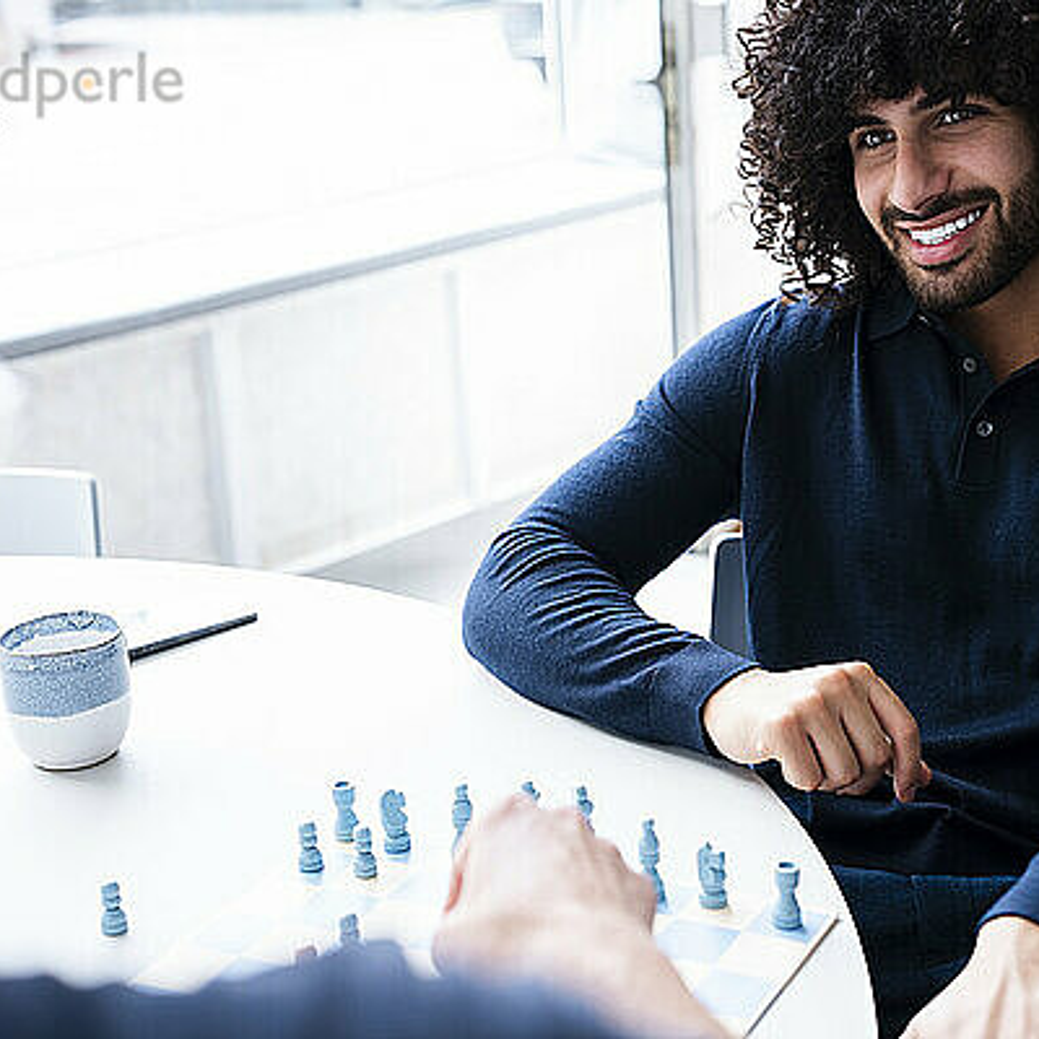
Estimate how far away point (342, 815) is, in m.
1.18
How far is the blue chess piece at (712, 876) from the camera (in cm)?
107.8
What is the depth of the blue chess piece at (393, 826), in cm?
115.5
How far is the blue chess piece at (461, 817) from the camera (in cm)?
118.1
